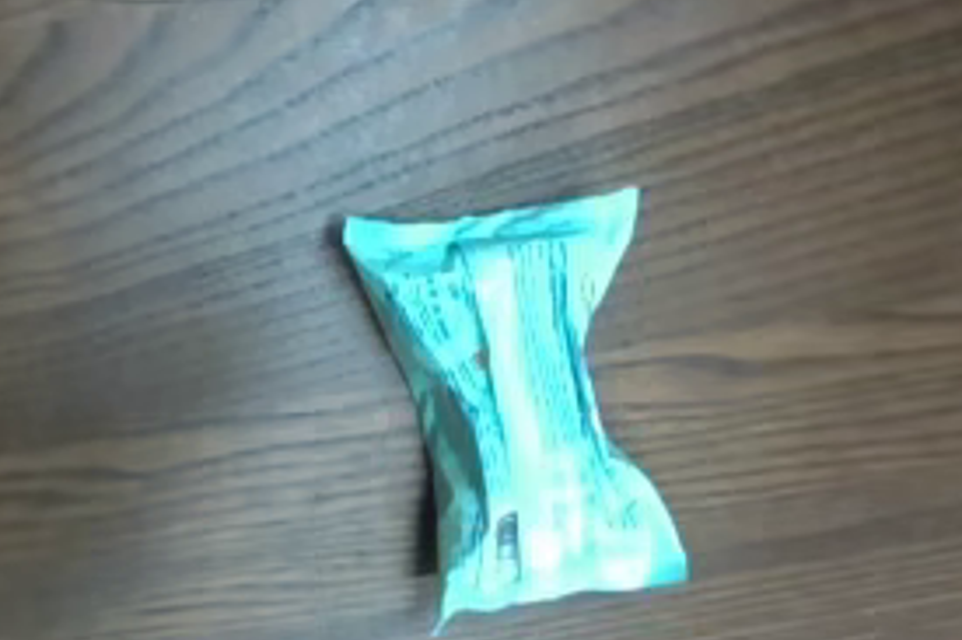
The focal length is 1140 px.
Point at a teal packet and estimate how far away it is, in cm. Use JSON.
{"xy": [491, 281], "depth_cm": 33.7}
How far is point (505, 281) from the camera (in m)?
0.337
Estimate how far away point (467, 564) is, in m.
0.342
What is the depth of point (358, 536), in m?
0.360
